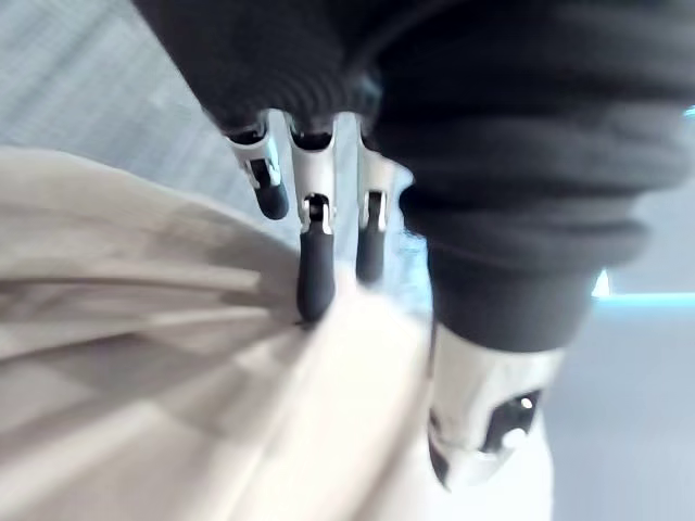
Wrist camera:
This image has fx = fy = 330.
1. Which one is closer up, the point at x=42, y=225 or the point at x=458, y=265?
The point at x=458, y=265
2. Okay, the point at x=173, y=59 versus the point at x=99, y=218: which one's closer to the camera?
The point at x=173, y=59
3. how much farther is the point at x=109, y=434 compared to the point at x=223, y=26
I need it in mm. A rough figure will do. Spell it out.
Seventy-six millimetres
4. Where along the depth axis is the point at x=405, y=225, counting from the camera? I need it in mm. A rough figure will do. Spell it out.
Seventy-four millimetres
